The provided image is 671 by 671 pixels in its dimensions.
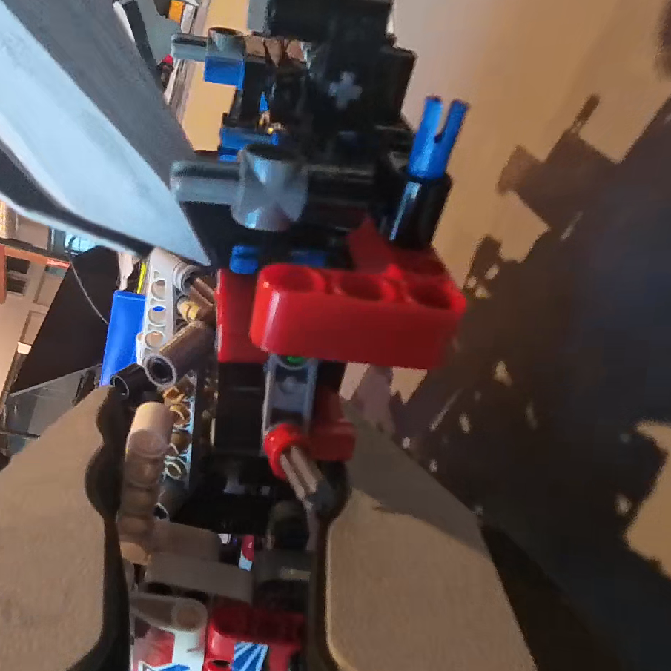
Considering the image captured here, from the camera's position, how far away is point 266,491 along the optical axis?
113mm

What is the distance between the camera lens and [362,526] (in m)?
0.09

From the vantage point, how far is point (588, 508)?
11.8cm

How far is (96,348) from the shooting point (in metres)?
0.85

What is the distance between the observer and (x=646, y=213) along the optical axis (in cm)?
13.2

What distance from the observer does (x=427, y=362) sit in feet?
0.25

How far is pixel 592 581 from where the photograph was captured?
0.11 meters

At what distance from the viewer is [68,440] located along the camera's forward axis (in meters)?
0.10

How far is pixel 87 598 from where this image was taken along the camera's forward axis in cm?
6.9
